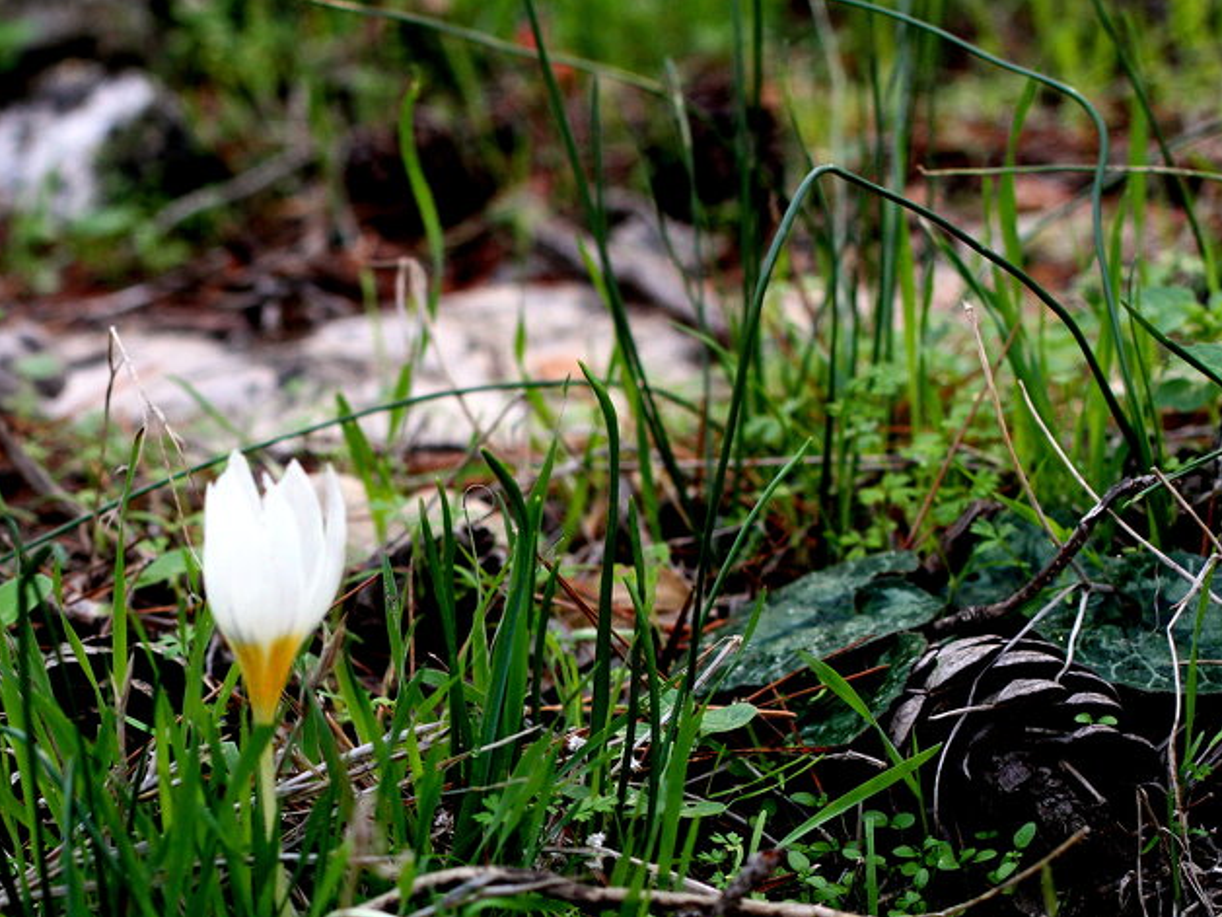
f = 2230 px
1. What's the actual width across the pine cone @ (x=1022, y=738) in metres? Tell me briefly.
Maybe 0.047m.
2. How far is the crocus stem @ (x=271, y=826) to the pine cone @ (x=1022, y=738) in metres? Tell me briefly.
Approximately 0.204m.
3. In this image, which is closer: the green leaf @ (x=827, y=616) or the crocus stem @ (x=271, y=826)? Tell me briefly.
That's the crocus stem.
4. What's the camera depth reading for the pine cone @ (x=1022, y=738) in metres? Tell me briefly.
Roughly 0.554m.
